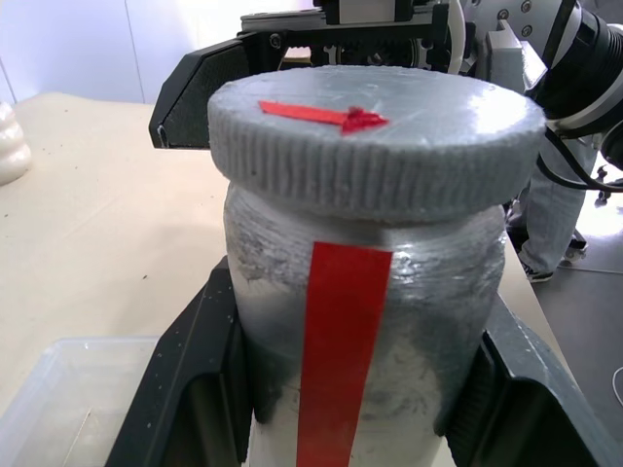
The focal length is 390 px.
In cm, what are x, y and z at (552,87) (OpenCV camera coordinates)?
(15.2, -9.3, 23.7)

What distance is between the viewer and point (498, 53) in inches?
4.16

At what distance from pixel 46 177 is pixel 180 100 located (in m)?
0.454

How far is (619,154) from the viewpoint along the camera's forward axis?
263 millimetres

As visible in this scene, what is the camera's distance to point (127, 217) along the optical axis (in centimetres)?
37.9

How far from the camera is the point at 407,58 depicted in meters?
0.127

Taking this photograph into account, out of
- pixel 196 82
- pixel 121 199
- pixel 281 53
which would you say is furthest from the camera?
pixel 121 199

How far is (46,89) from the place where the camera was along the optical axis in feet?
2.389

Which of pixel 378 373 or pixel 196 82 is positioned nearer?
pixel 378 373

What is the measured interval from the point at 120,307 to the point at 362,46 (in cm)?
24.2

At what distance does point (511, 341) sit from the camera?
6.3cm

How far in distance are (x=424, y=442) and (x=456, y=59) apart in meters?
0.118

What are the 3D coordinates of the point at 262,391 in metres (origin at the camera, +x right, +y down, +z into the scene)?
(-0.009, 0.028, 0.067)

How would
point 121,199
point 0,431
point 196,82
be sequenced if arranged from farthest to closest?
point 121,199
point 0,431
point 196,82

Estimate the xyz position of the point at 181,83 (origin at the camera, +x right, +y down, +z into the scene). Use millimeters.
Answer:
(-32, -38, 95)

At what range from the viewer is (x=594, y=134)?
260mm

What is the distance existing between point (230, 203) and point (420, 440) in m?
0.052

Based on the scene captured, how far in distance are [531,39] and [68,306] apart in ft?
1.119

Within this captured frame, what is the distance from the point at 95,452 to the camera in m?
0.184

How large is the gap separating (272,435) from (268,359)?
0.019 m

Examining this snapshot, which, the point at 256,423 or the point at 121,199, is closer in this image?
the point at 256,423

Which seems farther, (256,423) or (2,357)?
(2,357)

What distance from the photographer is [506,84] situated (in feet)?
0.349
